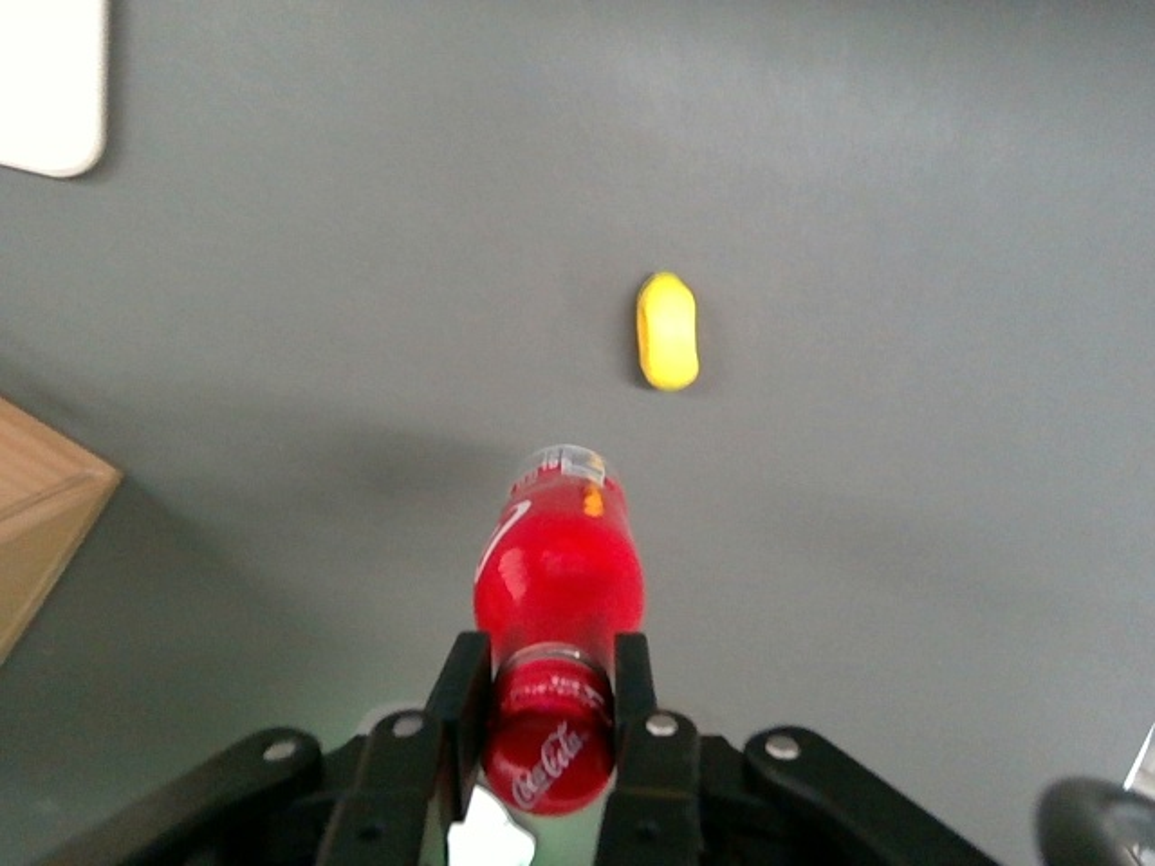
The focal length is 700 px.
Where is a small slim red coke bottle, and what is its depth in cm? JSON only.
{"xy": [560, 590], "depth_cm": 16.8}
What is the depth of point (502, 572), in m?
0.177
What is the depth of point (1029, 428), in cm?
59.3
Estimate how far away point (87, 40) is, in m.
0.473
